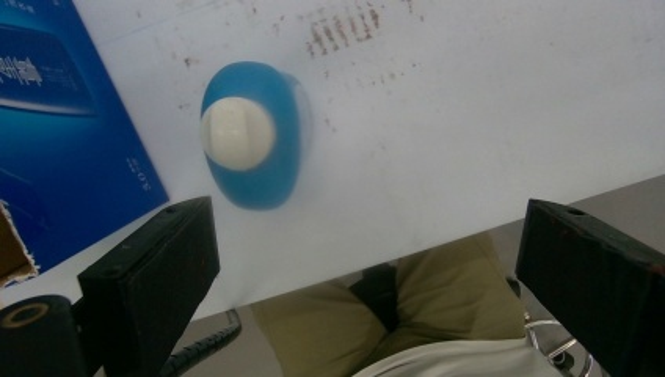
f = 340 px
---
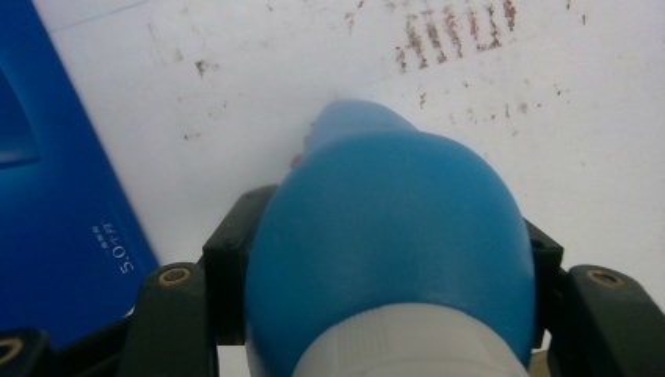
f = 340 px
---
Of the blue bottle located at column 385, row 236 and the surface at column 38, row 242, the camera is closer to the blue bottle located at column 385, row 236.
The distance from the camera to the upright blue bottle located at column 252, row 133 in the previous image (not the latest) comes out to one hundred fifty millimetres.
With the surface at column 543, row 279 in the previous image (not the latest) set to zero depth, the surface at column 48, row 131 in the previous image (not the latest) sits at one hundred fifty-four millimetres.
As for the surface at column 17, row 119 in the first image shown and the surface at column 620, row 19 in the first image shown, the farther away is the surface at column 620, row 19 in the first image shown.
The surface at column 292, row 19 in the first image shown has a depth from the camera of three hundred twenty-three millimetres.
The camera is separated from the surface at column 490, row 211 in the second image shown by seventy-one millimetres.
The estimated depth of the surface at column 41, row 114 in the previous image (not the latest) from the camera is two hundred thirty-nine millimetres.
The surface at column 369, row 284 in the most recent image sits sixty-two millimetres from the camera.
